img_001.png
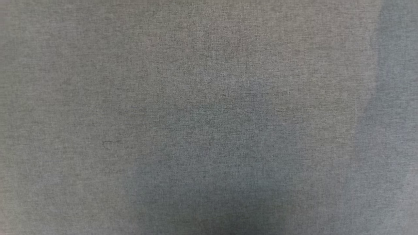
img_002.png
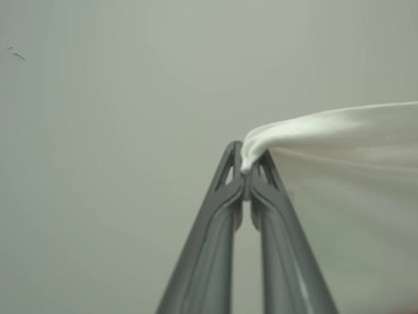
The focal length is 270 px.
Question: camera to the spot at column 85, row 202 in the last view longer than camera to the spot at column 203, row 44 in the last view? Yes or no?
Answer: Yes

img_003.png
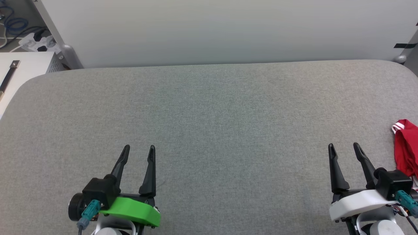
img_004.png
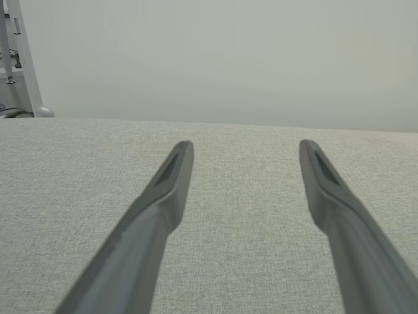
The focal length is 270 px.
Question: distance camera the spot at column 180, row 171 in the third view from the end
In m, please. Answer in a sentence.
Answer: From the lens, the spot at column 180, row 171 in the third view from the end is about 0.301 m away.

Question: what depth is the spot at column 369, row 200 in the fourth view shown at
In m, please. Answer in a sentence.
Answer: Relative to the camera, the spot at column 369, row 200 in the fourth view shown sits at a depth of 0.306 m.

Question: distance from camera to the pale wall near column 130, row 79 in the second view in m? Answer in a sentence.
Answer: The pale wall near column 130, row 79 in the second view appears at a camera distance of 0.313 m.

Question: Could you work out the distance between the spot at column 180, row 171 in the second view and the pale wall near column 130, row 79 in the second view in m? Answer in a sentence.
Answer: In the real scene, the spot at column 180, row 171 in the second view and the pale wall near column 130, row 79 in the second view are separated by 0.121 m, point to point.

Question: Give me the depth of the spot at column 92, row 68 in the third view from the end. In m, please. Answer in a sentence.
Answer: The spot at column 92, row 68 in the third view from the end is at a depth of 0.330 m.

